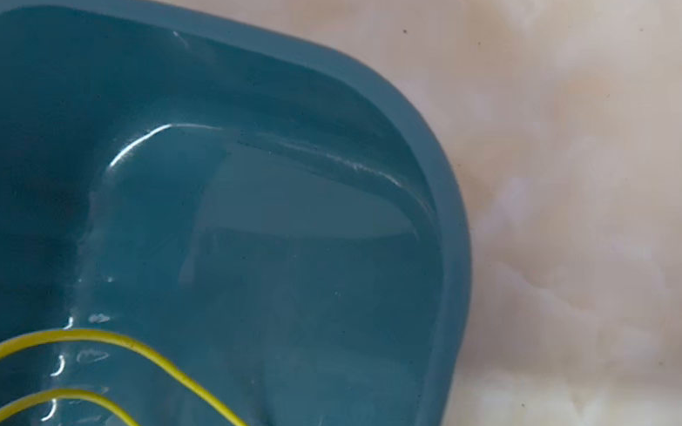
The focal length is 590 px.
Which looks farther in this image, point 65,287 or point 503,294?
point 65,287

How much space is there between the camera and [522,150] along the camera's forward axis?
0.592 feet

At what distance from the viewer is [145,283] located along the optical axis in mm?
222

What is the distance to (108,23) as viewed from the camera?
6.53 inches

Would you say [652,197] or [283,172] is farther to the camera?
[283,172]

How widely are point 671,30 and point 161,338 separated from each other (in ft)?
0.635

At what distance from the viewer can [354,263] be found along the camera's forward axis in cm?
19.4

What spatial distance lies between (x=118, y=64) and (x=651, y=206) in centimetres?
16.4

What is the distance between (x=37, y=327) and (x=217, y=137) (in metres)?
0.086

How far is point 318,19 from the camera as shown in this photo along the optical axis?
0.696 feet

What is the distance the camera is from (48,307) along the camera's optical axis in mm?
223

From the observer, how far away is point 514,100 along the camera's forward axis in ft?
0.600

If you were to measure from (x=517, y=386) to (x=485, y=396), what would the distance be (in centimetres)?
1.1

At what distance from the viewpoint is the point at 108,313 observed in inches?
8.89

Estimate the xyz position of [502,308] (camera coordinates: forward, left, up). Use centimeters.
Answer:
(17.8, -5.2, -2.9)

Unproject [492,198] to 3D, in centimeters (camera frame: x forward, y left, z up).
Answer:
(18.3, -5.0, 0.4)

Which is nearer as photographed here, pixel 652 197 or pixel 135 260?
pixel 652 197
